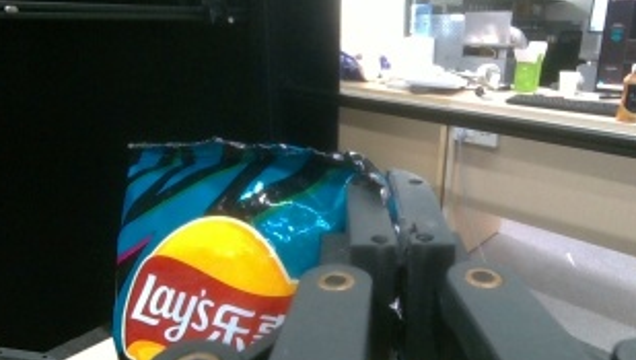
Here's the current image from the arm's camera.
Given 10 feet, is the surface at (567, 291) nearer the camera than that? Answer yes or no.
Yes.
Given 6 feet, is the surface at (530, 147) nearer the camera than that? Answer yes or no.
Yes.
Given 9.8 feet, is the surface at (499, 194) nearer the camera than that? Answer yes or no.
Yes.
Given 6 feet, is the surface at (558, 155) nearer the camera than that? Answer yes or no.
Yes.
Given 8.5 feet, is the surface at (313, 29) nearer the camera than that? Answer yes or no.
Yes.
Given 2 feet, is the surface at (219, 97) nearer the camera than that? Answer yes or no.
No.
